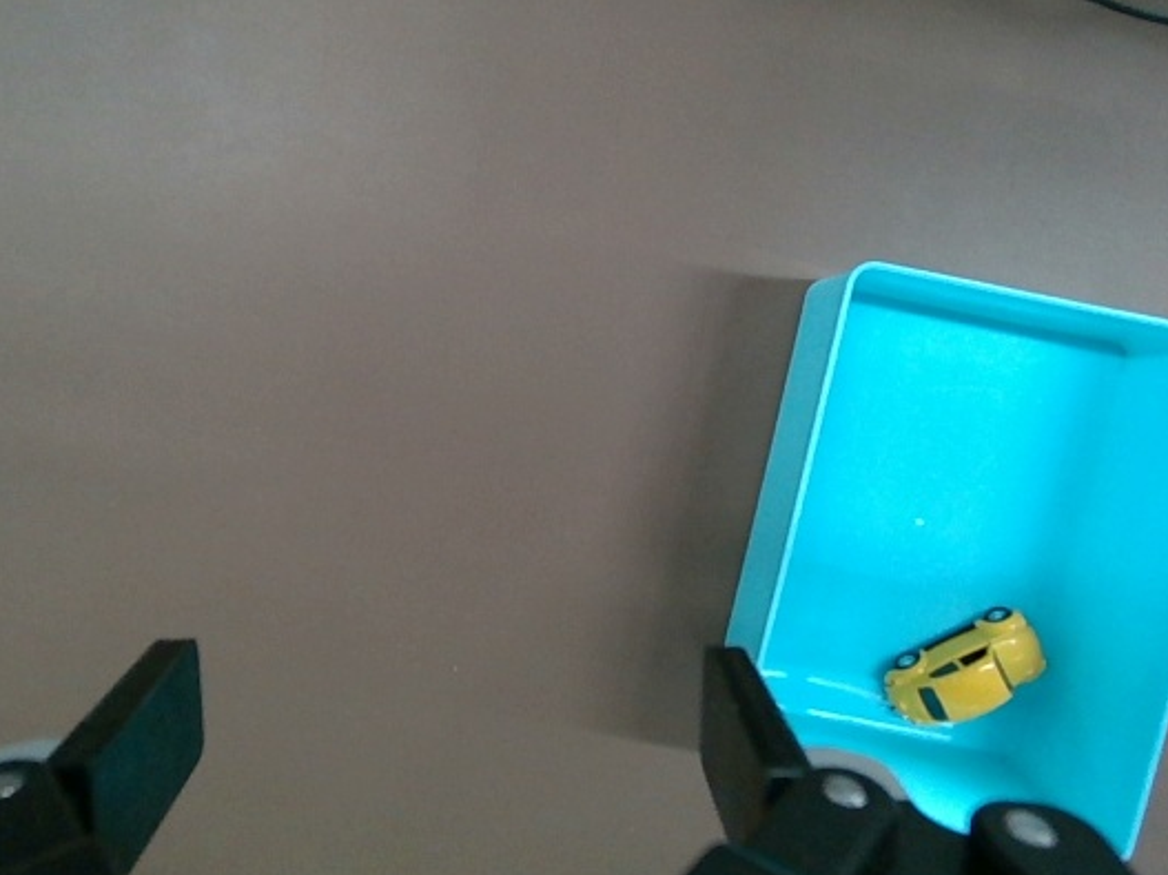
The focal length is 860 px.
> What's the distance between the bin at (790, 484) and the car at (962, 670) in inches? A rough figure will do. Answer in JSON.
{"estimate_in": 8}
> Tell me how long the car at (962, 670) is, end to end. (in inches) A rough figure will do. Answer in JSON.
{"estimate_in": 4}
> What's the range from the camera to the car at (962, 670) in inches? A rough figure will do. Answer in JSON.
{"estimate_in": 22}
